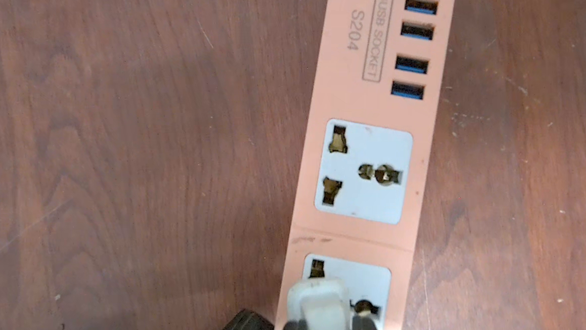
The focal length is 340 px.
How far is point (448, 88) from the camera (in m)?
0.17
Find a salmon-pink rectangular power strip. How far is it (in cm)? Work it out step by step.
Pixel: (389, 0)
Opposite edges: (304, 146), (427, 166)
Apparent size = √((427 − 304)² + (166 − 146)²) = 125 px
Real size ≈ 5.9 cm
Distance = focal length × real size ÷ apparent size = 340 × 5.9 ÷ 125 = 16.0 cm
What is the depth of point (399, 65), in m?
0.16
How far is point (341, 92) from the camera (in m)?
0.16
